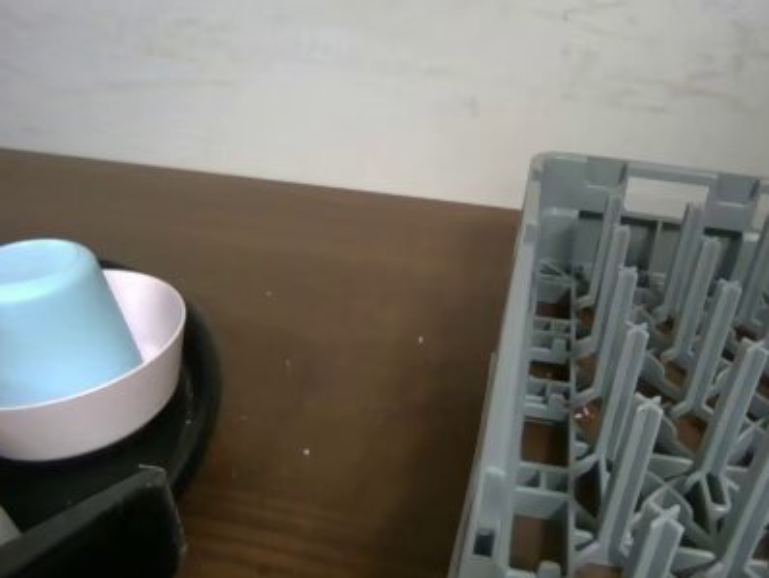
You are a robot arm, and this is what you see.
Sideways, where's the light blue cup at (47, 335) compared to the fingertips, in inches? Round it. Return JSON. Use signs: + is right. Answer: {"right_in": -8}
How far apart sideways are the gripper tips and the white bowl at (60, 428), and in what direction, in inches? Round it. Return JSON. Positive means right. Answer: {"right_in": -7}
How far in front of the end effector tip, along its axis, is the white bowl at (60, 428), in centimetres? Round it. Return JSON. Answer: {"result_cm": 16}
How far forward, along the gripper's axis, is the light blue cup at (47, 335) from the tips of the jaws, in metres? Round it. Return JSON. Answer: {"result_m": 0.17}
